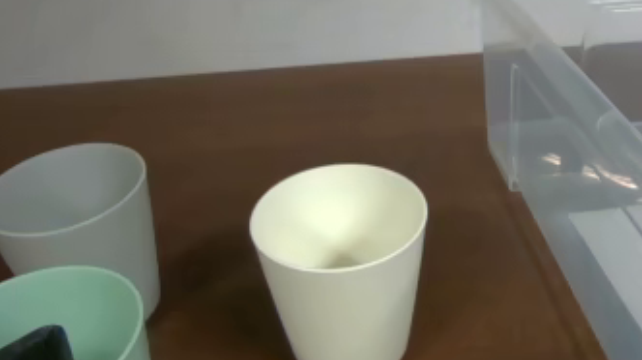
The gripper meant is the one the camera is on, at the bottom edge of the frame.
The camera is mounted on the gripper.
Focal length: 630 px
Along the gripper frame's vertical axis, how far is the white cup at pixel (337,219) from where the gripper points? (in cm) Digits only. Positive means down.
10.4

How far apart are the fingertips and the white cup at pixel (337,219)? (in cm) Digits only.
22.1

